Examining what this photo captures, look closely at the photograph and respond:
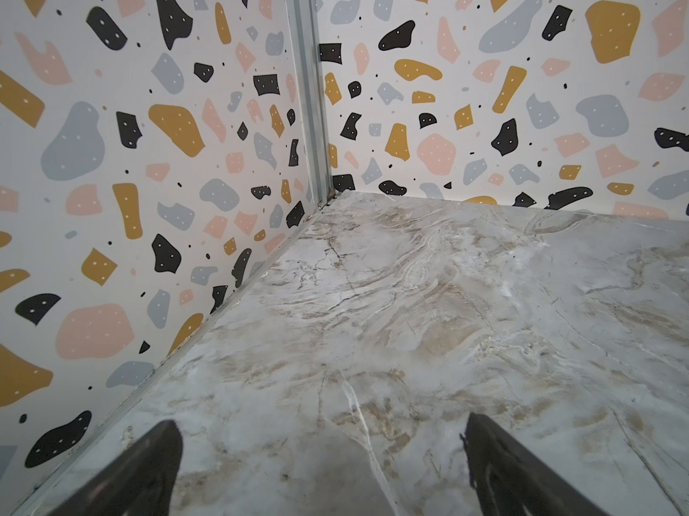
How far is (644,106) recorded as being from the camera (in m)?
0.369

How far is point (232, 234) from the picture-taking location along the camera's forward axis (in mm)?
393

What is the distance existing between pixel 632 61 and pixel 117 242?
0.571m

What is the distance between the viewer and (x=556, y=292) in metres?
0.294

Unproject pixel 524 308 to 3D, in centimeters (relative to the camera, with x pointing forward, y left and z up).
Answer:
(27.9, -16.5, -4.5)

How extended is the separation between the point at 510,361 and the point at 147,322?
0.348 m

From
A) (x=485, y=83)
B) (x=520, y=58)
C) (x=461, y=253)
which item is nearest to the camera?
(x=461, y=253)

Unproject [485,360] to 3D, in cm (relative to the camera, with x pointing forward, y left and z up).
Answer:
(23.8, -11.2, -7.8)

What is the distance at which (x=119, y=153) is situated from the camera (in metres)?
0.254

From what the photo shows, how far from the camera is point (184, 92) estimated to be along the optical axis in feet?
0.998

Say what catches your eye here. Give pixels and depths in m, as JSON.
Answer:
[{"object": "patterned wall", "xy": [95, 179], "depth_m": 0.240}]

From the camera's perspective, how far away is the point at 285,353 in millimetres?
255

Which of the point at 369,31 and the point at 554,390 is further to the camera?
the point at 369,31

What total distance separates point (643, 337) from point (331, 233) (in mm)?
324

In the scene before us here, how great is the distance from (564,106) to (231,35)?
0.418 m

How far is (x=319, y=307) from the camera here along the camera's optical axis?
29.9cm

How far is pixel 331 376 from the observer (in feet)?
0.768

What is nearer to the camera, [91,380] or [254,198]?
[91,380]
